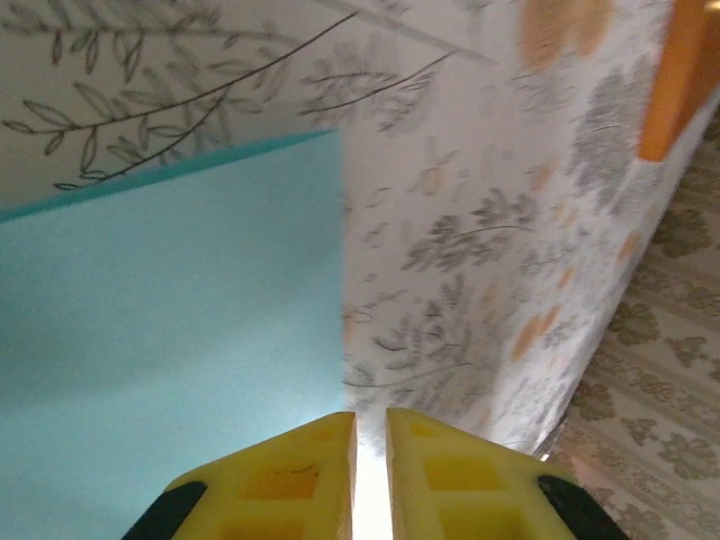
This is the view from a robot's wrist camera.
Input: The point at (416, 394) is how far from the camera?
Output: It's roughly 0.211 m from the lens.
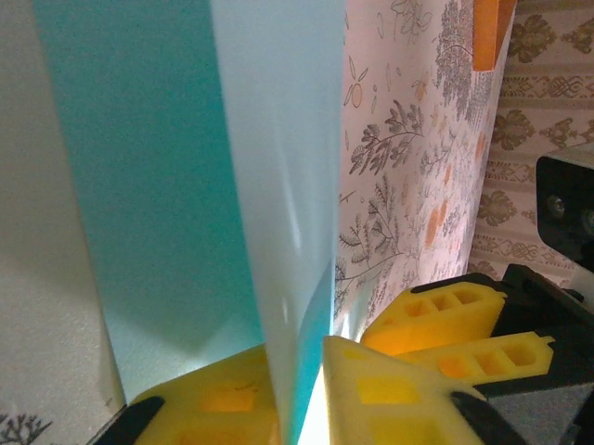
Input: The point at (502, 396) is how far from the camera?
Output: It's roughly 0.110 m from the lens.
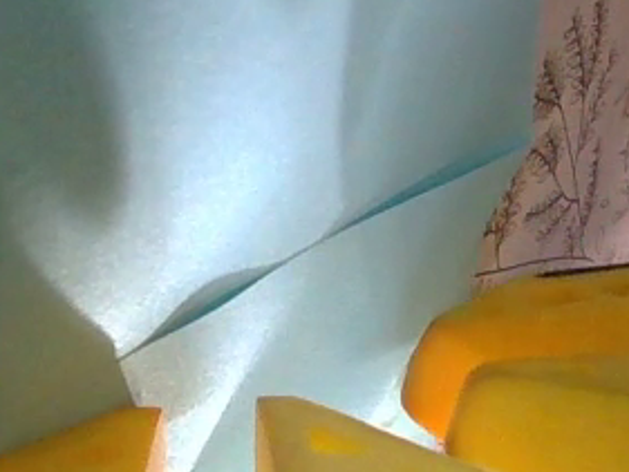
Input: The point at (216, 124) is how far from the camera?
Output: It's roughly 0.082 m from the lens.
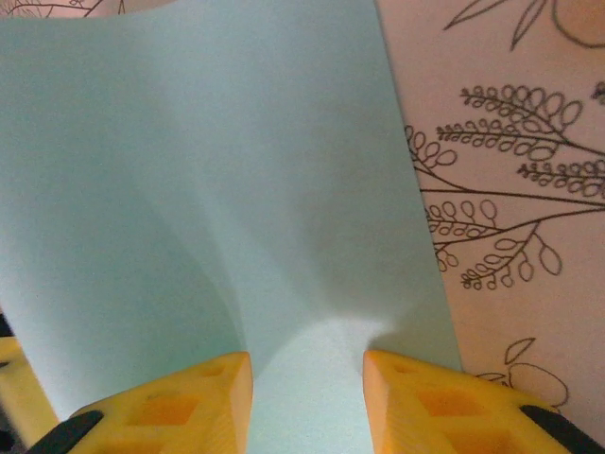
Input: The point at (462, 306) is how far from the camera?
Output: It's roughly 0.069 m from the lens.
